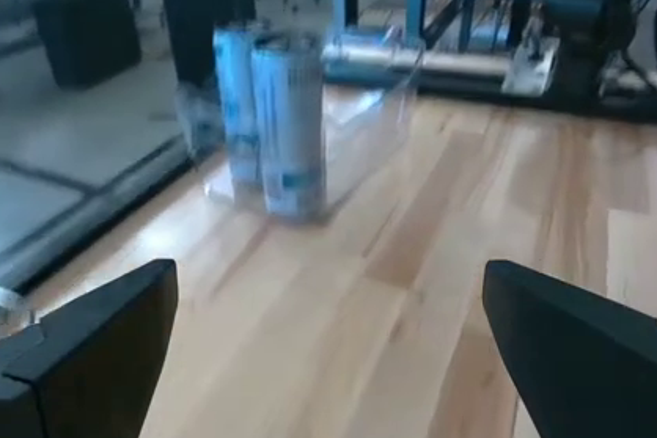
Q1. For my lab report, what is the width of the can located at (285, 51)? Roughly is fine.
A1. around 52 mm

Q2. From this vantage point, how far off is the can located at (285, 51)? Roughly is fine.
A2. around 397 mm

